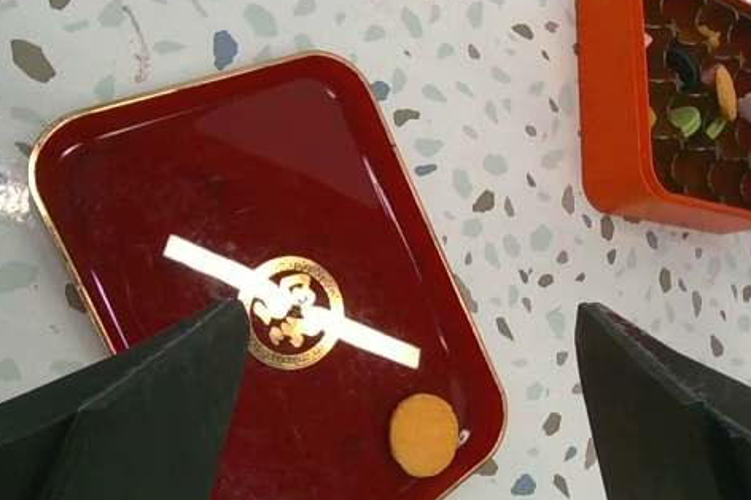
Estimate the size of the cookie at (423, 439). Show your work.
Actual span ≈ 4.4 cm
Edges: (419, 393), (428, 477)
Apparent span = √((428 - 419)² + (477 - 393)²) = 84 px
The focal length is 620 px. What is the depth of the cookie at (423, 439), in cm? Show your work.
Depth = focal length × actual span / apparent span = 620 × 4.4 / 84 = 32.5 cm
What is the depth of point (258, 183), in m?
0.315
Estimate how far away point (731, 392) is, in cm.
8.9
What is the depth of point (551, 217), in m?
0.423
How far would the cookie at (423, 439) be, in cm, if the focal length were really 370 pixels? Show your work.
Depth = focal length × actual span / apparent span = 370 × 4.4 / 84 = 19.4 cm
